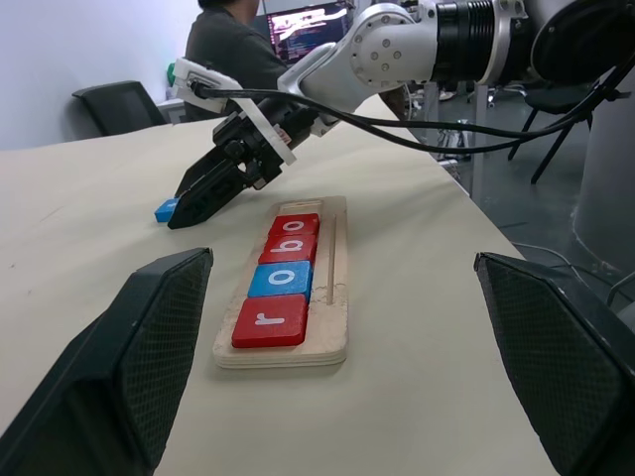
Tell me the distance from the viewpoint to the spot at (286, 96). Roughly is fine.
29 cm
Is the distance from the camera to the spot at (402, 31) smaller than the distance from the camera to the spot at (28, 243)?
yep
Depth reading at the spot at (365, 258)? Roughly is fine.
26 cm
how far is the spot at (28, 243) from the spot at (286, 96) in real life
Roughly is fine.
29 cm
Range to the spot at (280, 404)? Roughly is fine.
17 cm
